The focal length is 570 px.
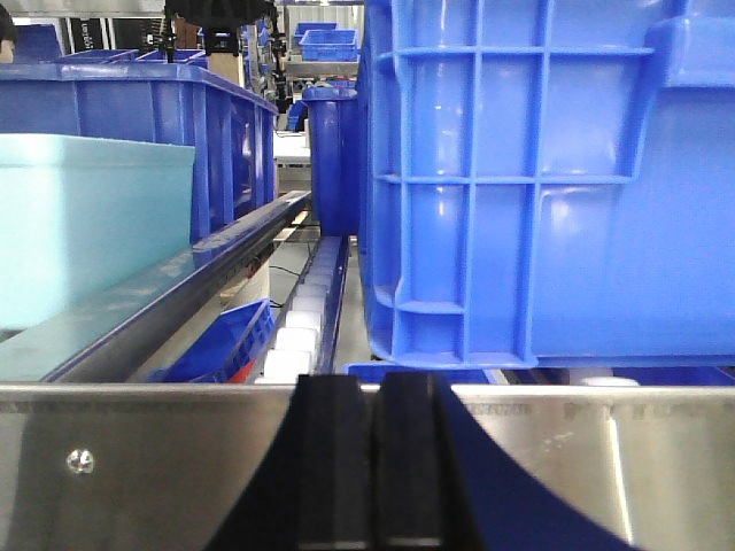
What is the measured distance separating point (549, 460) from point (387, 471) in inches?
4.98

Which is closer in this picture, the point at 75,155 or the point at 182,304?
the point at 75,155

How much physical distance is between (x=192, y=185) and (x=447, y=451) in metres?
0.515

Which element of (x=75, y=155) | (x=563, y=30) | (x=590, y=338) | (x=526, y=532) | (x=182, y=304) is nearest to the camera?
(x=526, y=532)

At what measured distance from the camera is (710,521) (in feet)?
0.656

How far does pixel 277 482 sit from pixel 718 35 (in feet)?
0.783

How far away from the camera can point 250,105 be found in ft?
2.511

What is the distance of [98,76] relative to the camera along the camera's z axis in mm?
520

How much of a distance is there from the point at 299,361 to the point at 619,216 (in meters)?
0.189

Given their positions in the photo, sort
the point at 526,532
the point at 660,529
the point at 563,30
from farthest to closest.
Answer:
the point at 563,30 > the point at 660,529 > the point at 526,532

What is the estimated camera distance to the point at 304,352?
0.341 meters

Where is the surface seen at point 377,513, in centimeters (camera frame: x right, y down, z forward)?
(0.1, 3.3, 7.4)

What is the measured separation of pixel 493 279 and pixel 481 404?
0.091 m

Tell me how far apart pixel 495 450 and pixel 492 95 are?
187mm

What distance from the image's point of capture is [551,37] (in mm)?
236

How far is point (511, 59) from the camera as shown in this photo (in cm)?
23.7

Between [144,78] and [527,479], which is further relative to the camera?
[144,78]

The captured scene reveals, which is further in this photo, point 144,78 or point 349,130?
point 349,130

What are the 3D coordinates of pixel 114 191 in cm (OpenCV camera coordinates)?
(-16.1, -4.3, 36.6)

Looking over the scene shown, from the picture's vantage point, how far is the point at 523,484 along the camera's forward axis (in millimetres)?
79

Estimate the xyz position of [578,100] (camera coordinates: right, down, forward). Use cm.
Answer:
(9.0, -6.7, 24.3)

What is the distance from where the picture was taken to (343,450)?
85 millimetres

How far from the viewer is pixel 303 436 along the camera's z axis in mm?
89
